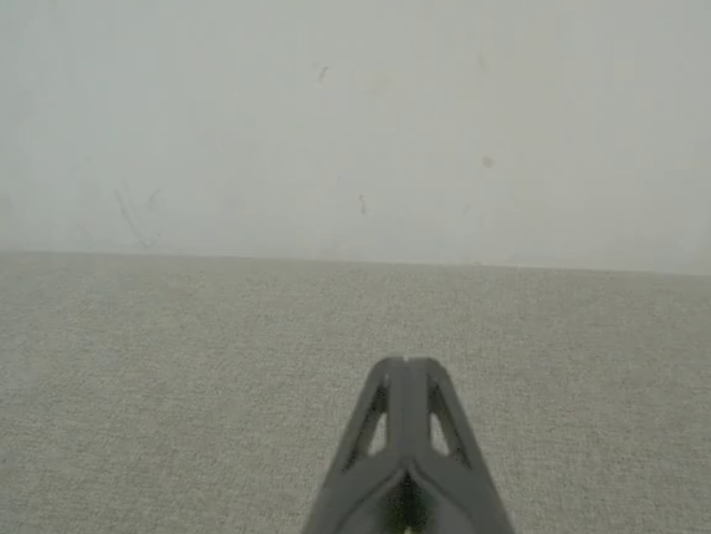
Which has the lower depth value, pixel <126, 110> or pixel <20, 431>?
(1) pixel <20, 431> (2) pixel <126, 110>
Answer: (1)
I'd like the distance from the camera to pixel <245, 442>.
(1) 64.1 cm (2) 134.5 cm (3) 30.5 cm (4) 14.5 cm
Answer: (3)
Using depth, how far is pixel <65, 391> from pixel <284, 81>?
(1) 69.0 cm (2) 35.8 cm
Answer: (2)
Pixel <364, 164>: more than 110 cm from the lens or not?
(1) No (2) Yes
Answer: (1)
